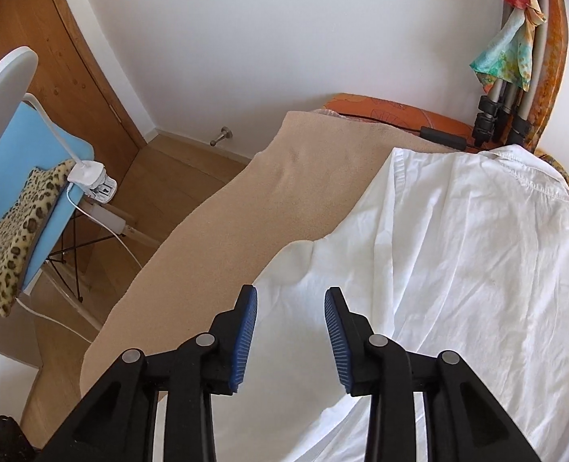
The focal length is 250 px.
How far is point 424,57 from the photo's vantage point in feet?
0.813

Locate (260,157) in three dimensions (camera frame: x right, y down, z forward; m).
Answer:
(-0.032, -0.098, 0.323)

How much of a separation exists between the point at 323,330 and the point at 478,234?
16.7cm

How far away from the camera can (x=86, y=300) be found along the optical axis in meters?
0.723

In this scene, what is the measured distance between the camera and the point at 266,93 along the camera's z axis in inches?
20.45

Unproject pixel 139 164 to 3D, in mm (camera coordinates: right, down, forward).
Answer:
(-757, -344, 1112)

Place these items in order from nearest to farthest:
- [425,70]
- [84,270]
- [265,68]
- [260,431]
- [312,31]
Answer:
[260,431]
[425,70]
[312,31]
[265,68]
[84,270]

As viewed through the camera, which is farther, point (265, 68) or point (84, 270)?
point (84, 270)

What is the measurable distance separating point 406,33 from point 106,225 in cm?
70.9

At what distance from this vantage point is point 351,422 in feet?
0.422

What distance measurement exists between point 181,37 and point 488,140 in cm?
72.6

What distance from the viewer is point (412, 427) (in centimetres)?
4.0

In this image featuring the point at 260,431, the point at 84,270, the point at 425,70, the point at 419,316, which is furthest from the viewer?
the point at 84,270

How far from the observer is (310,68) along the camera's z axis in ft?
1.292

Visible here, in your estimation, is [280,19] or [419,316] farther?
[280,19]

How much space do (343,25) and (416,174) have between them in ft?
0.868

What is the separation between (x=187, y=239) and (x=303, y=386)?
20.0 centimetres

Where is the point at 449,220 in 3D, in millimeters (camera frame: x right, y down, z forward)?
(153, -10, 196)

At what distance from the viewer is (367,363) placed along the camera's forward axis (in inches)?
2.65

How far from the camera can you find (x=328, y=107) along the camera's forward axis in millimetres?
380

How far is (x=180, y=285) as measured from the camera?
0.787ft

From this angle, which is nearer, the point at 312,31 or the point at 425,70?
the point at 425,70

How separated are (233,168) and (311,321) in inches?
31.90
